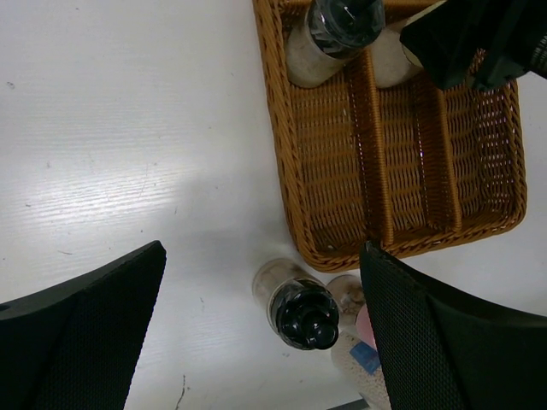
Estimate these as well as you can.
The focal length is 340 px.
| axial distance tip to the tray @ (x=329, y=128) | 24.1 centimetres. |
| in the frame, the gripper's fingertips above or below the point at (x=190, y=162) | Below. |
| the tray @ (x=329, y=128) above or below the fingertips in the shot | Above. |
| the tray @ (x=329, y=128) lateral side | Right. |
